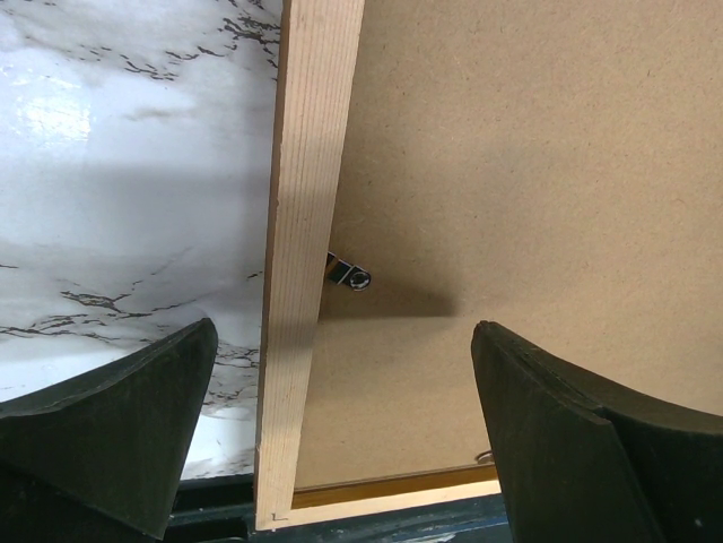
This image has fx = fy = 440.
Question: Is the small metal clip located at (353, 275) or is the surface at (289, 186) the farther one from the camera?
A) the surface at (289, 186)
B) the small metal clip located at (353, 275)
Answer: B) the small metal clip located at (353, 275)

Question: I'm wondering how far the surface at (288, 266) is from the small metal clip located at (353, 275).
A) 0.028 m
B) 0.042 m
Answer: A) 0.028 m

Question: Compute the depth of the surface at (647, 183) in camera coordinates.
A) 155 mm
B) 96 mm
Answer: A) 155 mm

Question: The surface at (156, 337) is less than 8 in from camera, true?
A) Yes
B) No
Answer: A) Yes

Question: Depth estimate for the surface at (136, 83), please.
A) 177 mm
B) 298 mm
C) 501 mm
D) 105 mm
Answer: D) 105 mm

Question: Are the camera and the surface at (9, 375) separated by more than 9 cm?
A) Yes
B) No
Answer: A) Yes

